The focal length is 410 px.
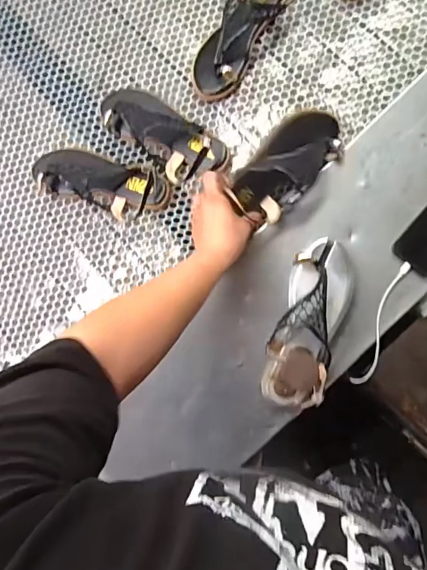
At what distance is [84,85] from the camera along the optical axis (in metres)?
0.72

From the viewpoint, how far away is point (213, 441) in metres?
0.63

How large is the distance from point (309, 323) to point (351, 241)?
16.2 centimetres

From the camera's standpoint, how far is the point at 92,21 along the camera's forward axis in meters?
0.73

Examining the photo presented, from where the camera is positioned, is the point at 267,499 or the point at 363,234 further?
the point at 363,234

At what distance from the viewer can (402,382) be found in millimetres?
636

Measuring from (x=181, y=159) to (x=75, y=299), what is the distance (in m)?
0.30

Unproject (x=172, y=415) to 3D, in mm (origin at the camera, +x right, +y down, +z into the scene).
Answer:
(-63, 201, 629)

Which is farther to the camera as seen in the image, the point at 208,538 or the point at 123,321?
the point at 123,321

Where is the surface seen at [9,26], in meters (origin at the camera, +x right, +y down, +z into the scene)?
(-0.374, -0.475, 0.751)

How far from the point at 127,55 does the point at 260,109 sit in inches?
10.15

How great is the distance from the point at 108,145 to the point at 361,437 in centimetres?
118.2

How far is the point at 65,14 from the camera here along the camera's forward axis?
734 millimetres

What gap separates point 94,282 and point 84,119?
0.29 meters

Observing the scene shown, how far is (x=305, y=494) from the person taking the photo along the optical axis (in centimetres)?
34.4

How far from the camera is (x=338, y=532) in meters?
0.30

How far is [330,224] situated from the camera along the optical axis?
0.63 m

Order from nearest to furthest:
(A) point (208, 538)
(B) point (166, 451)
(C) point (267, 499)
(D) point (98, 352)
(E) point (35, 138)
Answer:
(A) point (208, 538), (C) point (267, 499), (D) point (98, 352), (B) point (166, 451), (E) point (35, 138)

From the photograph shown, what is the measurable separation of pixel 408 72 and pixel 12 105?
26.80 inches

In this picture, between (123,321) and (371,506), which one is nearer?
(123,321)

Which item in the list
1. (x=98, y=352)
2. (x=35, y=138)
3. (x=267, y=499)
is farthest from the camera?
(x=35, y=138)

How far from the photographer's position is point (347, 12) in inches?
26.44

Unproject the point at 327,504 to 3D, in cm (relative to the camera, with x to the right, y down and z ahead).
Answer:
(9.6, 18.4, 34.3)
